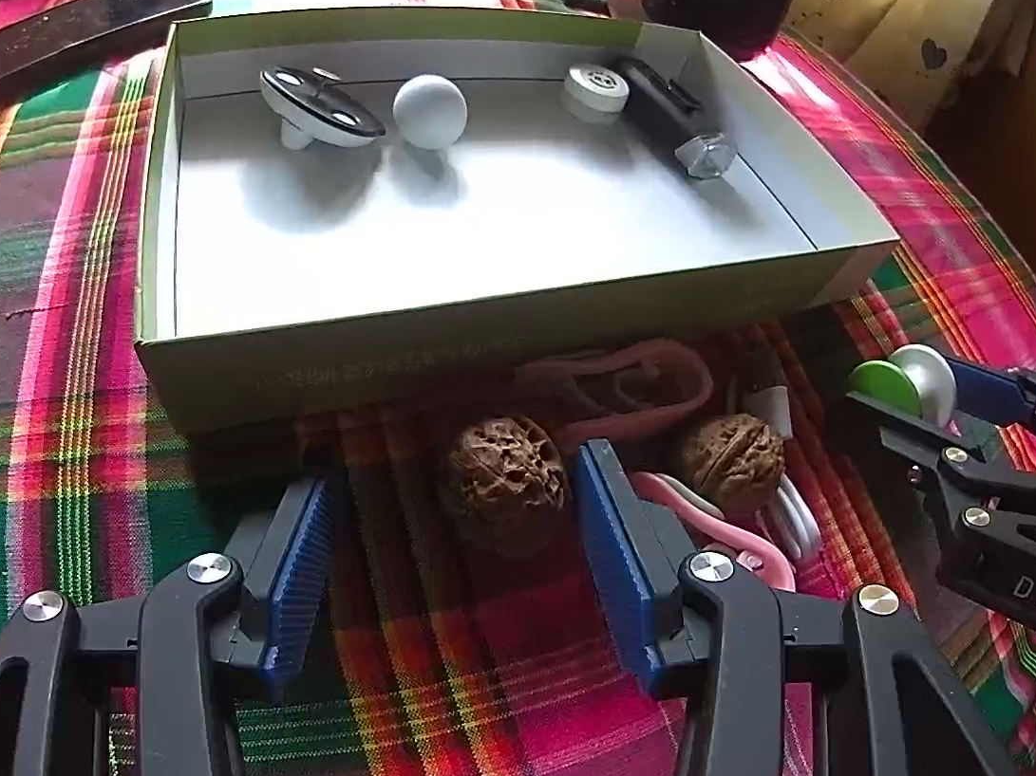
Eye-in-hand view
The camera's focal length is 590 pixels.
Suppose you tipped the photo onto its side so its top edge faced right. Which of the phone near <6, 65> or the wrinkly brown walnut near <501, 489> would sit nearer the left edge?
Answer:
The wrinkly brown walnut
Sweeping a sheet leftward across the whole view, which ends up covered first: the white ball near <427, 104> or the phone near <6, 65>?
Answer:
The white ball
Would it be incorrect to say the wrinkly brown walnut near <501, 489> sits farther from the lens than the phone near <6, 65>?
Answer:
Yes
